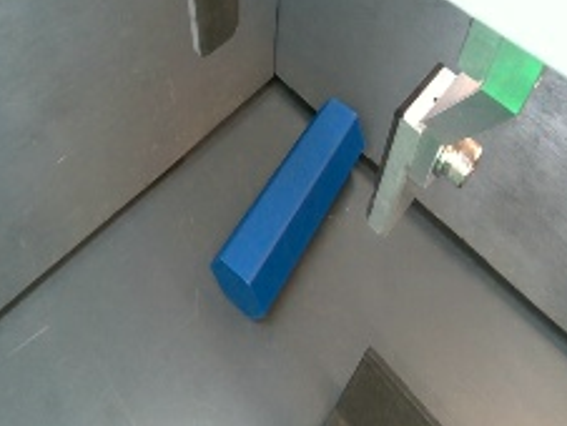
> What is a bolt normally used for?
Fastening parts together.
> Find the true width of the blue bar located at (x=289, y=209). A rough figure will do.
Close to 0.05 metres.
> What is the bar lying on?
The bar is lying on a dark grey, flat surface.
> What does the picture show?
A blue angular bar lies on a dark grey surface near the corner of two grey walls, with parts of a gripper in view.
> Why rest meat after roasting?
Resting lets the juices settle so the meat stays moist when it is cut.
